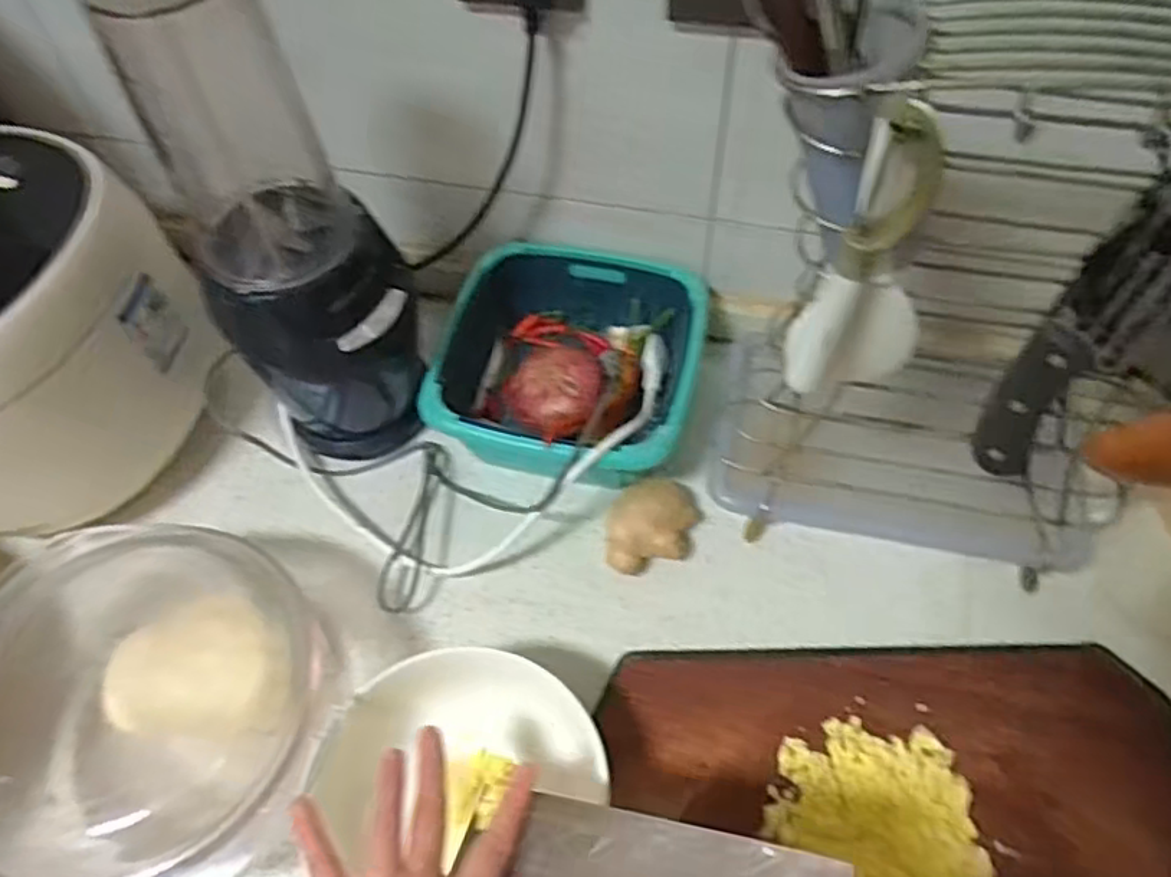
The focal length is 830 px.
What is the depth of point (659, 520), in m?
0.607
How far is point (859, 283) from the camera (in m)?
0.368
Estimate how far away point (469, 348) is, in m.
0.642
